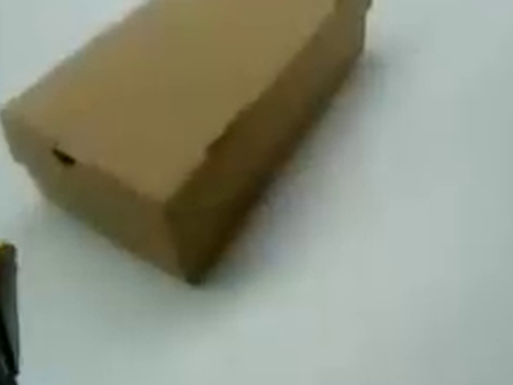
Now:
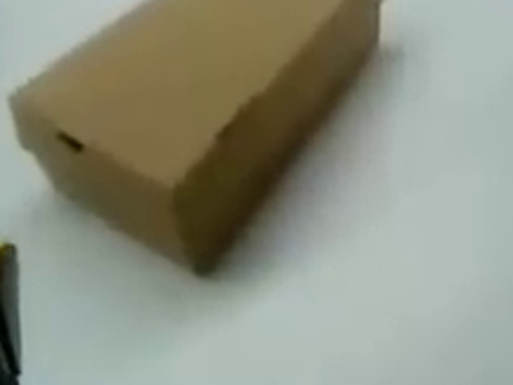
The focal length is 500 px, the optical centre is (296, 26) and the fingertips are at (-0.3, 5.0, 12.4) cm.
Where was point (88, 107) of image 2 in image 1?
[78, 120]
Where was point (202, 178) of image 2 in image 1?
[193, 190]
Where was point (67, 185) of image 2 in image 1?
[59, 197]
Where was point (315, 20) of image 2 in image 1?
[303, 32]
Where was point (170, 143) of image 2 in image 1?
[161, 156]
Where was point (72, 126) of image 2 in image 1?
[64, 141]
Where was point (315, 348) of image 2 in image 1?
[307, 354]
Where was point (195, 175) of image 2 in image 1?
[186, 188]
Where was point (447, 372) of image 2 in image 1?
[436, 375]
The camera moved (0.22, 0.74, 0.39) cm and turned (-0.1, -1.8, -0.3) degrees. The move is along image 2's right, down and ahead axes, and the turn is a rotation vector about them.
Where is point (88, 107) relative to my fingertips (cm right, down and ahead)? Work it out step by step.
Same point in image 1: (78, 120)
Lens distortion: too large to triangulate
Depth by eye ≈ 28.5 cm
Right of the camera ≈ -12.8 cm
Down from the camera ≈ 5.0 cm
Offset = (right, down, depth) - fingertips = (-12.8, 5.0, 28.5) - (-0.3, 5.0, 12.4) = (-12.5, 0.0, 16.1) cm
If I closed now, would that point be between the fingertips? no
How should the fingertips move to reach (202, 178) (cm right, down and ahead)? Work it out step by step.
Same point in image 1: (193, 190)
Lens distortion: too large to triangulate
Depth by eye ≈ 25.2 cm
Right of the camera ≈ -5.0 cm
Down from the camera ≈ 8.0 cm
Offset = (right, down, depth) - fingertips = (-5.0, 8.0, 25.2) - (-0.3, 5.0, 12.4) = (-4.7, 3.0, 12.8) cm
If I closed now, would that point be between the fingertips? no
